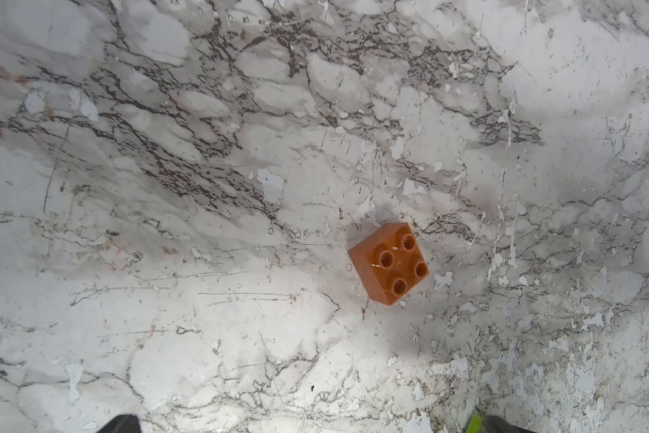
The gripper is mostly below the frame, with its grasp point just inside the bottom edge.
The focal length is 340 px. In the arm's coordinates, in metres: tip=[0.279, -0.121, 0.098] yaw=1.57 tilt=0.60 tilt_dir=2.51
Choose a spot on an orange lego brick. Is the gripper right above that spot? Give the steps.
Orange lego brick: at (388, 263)
Where the gripper would land: (240, 342)
Gap right in the picture ≈ 0.073 m
Gap up in the picture ≈ 0.036 m
Picture right, in the arm's axes = (cos(yaw), sin(yaw)) = (cos(1.57), sin(1.57)) = (0.001, 1.000)
Picture up, in the arm's axes = (-sin(yaw), cos(yaw)) = (-1.000, 0.001)
Move = gap right × picture right + gap up × picture up = 0.073 × (0.001, 1.000) + 0.036 × (-1.000, 0.001) = (-0.036, 0.073) m
New position = tip + move = (0.279, -0.121) + (-0.036, 0.073) = (0.243, -0.048) m
Distance to move = √((-0.036)² + 0.073²) = 0.081 m
Lined up (within 0.02 m)? 0.081 ≥ 0.02, so no
